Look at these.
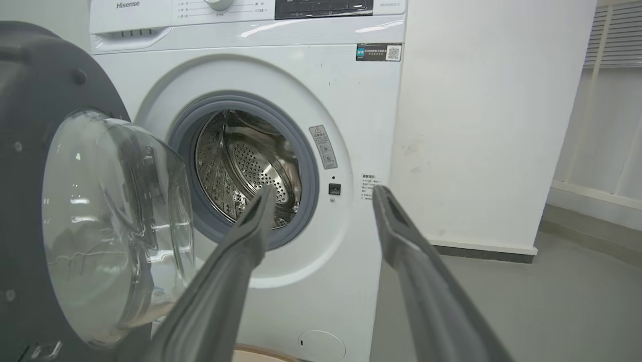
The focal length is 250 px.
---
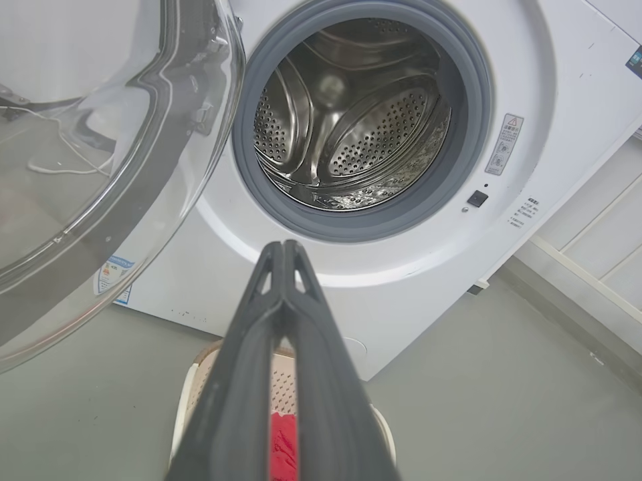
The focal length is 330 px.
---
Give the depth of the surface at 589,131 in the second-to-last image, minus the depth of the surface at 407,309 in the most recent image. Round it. 44 cm
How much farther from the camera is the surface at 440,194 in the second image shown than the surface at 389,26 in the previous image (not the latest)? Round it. 15 cm
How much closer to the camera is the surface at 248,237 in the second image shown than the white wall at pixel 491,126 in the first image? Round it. 37 cm
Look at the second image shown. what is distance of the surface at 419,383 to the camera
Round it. 87 cm
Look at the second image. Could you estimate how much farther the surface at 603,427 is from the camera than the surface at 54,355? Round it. 62 cm
